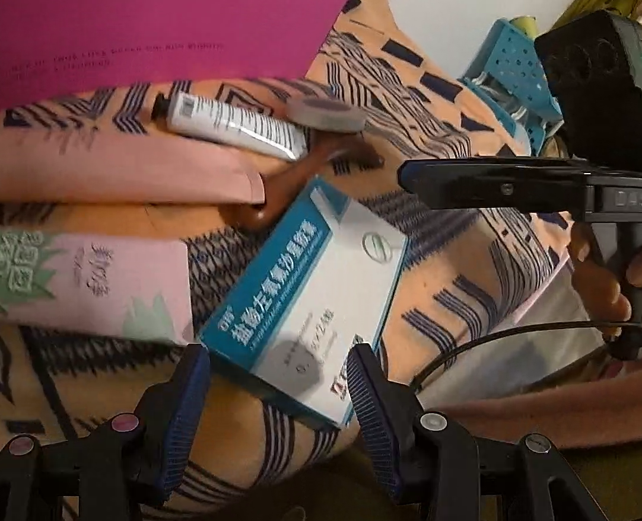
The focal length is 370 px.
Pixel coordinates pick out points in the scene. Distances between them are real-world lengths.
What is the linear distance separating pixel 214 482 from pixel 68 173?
5.39 inches

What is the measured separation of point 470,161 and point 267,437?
13.9 cm

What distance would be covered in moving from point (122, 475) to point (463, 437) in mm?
73

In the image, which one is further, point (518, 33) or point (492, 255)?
point (518, 33)

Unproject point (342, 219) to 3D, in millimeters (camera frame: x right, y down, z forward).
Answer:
(11, -21, 186)

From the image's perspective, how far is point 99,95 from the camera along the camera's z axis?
188mm

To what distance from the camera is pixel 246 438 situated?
124mm

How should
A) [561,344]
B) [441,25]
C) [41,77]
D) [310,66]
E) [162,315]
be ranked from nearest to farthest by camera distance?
[162,315], [41,77], [310,66], [441,25], [561,344]

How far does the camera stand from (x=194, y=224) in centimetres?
16.9

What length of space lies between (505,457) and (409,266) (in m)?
0.154

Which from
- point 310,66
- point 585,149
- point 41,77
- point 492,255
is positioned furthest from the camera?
point 310,66

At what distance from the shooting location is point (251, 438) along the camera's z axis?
12.5 centimetres

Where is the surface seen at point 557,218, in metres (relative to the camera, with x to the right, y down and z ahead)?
(0.290, -0.050, 0.377)

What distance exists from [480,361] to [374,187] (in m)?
1.190

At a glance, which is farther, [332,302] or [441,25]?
[441,25]

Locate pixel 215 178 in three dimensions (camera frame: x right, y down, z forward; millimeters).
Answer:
(-50, -39, 167)

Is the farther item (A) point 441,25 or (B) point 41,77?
(A) point 441,25

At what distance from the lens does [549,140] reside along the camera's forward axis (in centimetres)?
102.9

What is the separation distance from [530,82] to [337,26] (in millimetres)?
626

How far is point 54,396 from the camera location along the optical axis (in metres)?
0.098

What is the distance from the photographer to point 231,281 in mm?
161

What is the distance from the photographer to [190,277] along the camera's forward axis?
0.500 ft

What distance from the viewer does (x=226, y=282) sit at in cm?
16.0
